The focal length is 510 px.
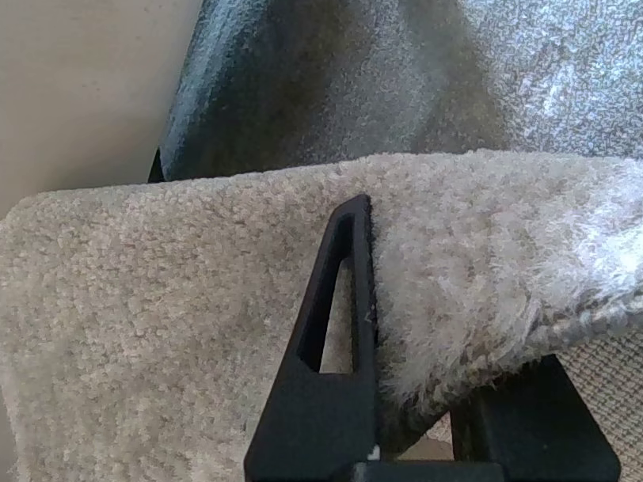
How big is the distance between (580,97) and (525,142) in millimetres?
38

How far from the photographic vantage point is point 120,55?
23.8 cm

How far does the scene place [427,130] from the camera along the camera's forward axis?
1.088 ft

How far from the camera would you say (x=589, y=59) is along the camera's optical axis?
259 mm

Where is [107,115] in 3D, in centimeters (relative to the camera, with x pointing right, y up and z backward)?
(-10.4, 6.3, -25.9)

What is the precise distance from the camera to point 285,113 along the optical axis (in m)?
0.436

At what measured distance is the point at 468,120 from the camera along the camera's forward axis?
1.018ft

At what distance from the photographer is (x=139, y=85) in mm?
255

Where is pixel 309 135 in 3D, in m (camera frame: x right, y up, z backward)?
(-0.007, 0.086, -0.415)

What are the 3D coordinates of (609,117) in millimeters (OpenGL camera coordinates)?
(155, 66, -255)

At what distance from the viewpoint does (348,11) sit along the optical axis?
15.02 inches

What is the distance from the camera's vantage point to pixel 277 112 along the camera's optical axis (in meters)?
0.442

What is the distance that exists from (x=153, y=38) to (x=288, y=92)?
0.202 m

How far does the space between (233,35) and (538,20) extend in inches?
11.80

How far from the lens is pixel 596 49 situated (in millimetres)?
256
